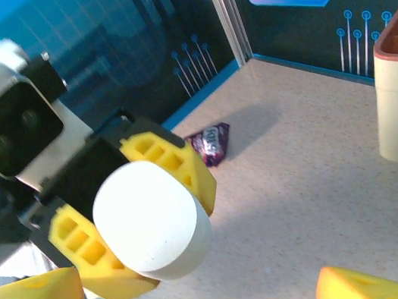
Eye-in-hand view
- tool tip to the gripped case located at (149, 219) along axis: 3.4 cm
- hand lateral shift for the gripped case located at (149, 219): left 2.0 cm
